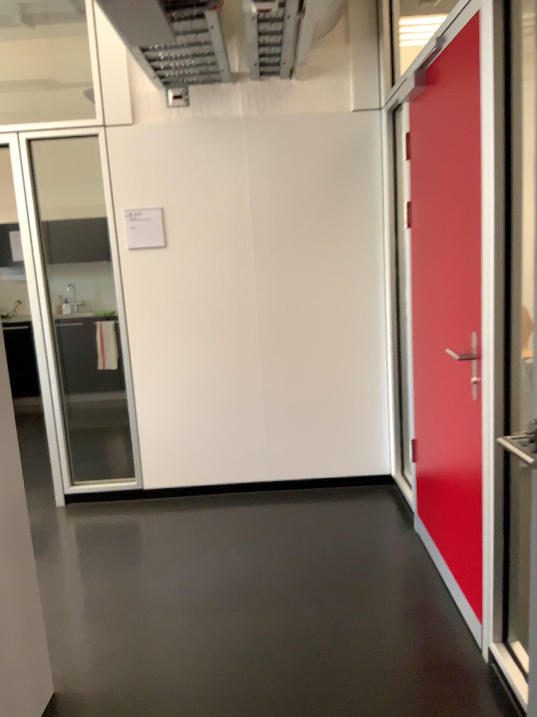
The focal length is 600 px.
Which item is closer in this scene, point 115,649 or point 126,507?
point 115,649

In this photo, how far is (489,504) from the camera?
1939mm

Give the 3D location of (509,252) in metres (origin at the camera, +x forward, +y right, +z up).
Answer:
(1.78, 0.71, 0.31)

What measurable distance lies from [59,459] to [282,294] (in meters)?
1.64

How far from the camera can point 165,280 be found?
3.40 m

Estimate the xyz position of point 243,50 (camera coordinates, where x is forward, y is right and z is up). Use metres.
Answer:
(3.18, -0.14, 1.62)

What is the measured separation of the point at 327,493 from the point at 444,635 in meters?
1.39

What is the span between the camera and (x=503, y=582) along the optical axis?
1940 mm

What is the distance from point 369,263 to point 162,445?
1614 mm

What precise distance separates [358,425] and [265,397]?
1.88 ft

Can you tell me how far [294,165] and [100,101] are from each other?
109 centimetres

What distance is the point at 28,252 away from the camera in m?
3.36

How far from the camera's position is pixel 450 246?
217cm

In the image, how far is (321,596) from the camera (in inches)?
97.8

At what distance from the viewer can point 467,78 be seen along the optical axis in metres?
1.87

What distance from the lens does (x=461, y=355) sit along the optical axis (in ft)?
6.96

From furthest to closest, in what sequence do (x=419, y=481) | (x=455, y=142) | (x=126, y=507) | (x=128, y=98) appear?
(x=126, y=507) > (x=128, y=98) > (x=419, y=481) > (x=455, y=142)

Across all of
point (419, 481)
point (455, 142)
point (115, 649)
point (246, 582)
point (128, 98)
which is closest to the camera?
point (455, 142)

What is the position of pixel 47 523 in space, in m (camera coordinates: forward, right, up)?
(3.37, -1.25, -0.94)

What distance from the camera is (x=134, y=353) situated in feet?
11.3

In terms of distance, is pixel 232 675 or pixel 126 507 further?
pixel 126 507

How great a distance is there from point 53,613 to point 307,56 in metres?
2.97
